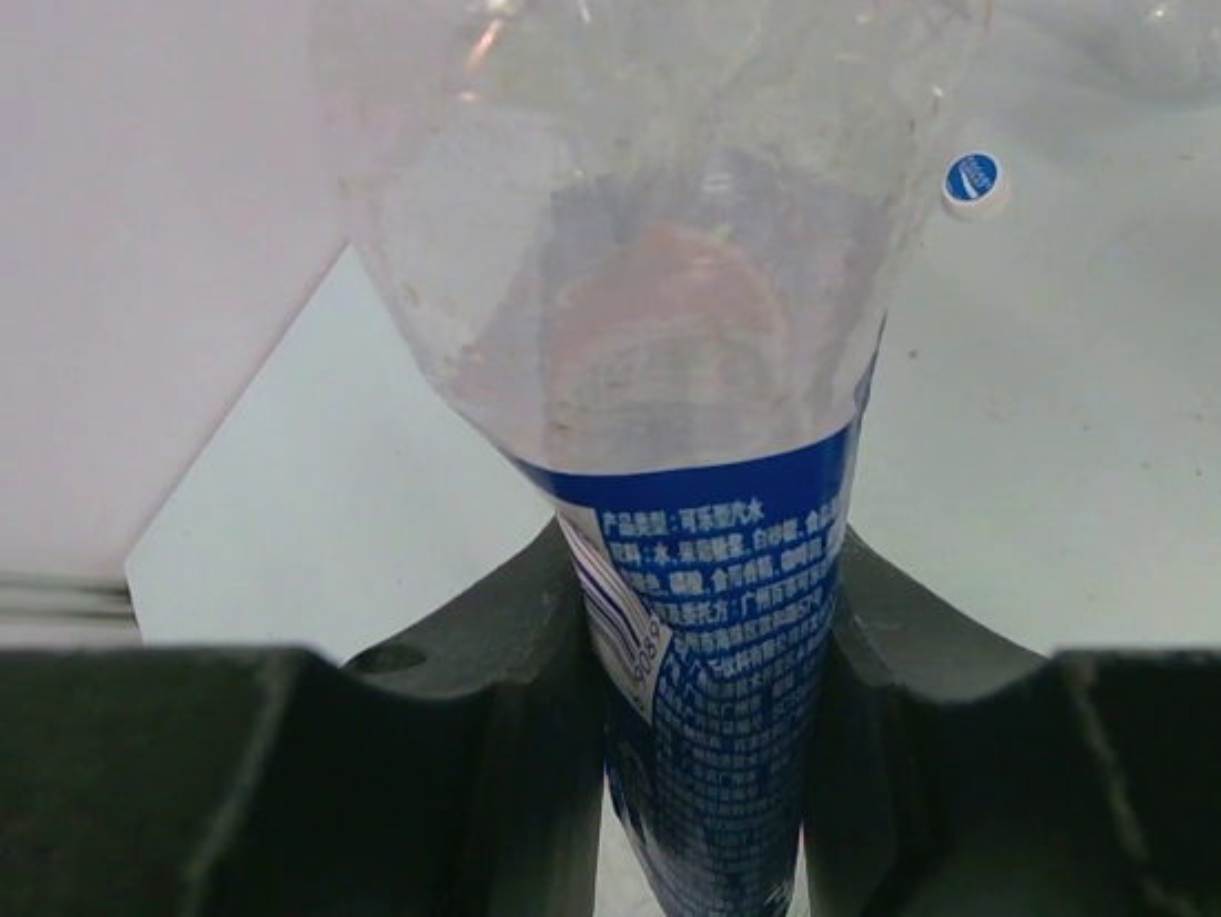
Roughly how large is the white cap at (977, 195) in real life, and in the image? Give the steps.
True size ≈ 3.2 cm
Edges: (977, 154), (977, 220)
Size in pixels = 220 - 154 = 66 px
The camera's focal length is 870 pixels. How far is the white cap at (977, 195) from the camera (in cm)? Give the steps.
Distance = focal length · true size / size in pixels = 870 · 3.2 / 66 = 42.2 cm
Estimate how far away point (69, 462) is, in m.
0.69
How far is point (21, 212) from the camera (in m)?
0.57
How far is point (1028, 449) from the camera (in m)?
0.38
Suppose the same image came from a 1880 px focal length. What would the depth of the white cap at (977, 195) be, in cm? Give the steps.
Distance = focal length · true size / size in pixels = 1880 · 3.2 / 66 = 91.2 cm
